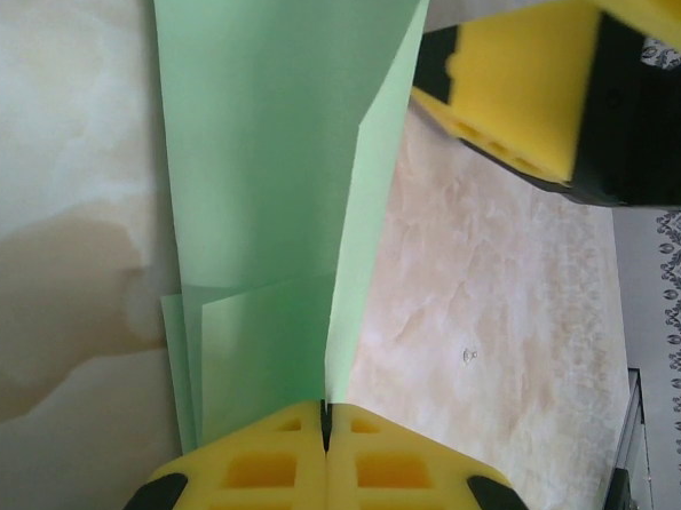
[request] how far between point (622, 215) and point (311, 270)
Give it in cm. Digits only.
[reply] 62.5
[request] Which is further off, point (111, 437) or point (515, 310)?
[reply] point (515, 310)
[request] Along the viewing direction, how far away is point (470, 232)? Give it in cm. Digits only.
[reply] 20.0
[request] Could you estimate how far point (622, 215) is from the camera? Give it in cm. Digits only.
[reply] 59.0
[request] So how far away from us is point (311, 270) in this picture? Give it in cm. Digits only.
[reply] 8.8
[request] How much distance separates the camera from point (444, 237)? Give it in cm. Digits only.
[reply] 18.0
